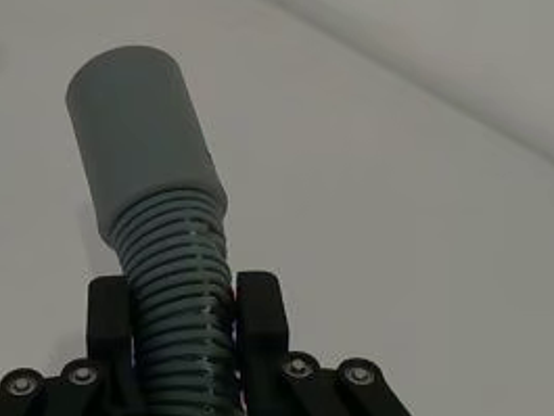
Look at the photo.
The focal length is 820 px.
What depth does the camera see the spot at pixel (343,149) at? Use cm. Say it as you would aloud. thirty-four centimetres
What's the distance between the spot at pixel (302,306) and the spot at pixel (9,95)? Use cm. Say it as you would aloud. fifteen centimetres
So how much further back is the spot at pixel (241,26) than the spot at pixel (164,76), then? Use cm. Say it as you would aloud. twenty-one centimetres
